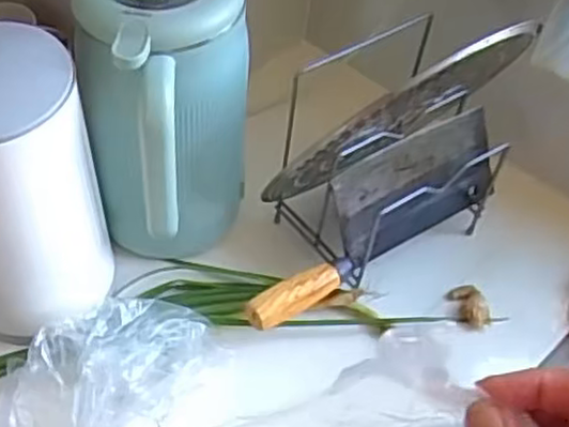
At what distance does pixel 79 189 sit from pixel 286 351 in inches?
9.41

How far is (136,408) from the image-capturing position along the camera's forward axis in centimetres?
58.9

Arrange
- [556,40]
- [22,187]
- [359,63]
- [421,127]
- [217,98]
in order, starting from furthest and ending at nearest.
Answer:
[359,63]
[556,40]
[421,127]
[217,98]
[22,187]

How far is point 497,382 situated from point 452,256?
1.526 feet

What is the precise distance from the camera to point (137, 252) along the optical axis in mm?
708

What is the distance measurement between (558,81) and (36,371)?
0.571 meters

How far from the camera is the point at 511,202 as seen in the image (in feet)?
2.612

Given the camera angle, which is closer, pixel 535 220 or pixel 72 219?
pixel 72 219

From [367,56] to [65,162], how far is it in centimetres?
45.4

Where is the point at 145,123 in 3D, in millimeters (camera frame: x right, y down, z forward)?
(-100, -65, 533)

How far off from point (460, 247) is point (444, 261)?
0.069ft

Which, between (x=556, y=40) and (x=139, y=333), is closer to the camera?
(x=139, y=333)

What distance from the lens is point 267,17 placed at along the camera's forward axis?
92.7cm

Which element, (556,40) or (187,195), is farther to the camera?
(556,40)

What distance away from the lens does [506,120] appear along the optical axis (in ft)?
2.756

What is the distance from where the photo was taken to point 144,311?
62.6cm

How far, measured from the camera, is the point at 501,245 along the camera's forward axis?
78.0 centimetres

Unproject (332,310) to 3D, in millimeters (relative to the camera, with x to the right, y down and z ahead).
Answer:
(41, 90, 701)

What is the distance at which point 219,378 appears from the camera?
0.659 metres

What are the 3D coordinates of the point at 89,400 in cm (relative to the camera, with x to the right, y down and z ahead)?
(-15.4, 14.8, 56.8)

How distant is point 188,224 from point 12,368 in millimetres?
203

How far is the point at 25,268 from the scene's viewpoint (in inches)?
22.77

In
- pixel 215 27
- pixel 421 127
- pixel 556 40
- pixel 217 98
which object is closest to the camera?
pixel 215 27
